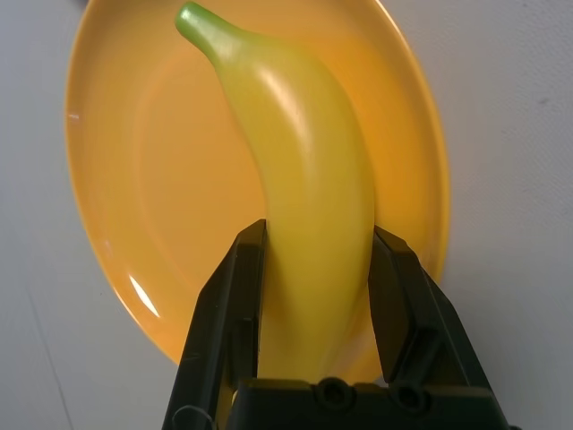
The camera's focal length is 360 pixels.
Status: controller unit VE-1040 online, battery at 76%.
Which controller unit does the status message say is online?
The controller unit online is VE-1040.
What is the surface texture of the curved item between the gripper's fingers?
Smooth and shiny
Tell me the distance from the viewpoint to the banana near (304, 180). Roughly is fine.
11cm
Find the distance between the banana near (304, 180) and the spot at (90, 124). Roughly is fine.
15cm
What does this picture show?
A black gripper closes around a yellow toy banana with a green tip, which lies on an orange-yellow plate on a pale surface.
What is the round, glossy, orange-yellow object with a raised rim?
A plate
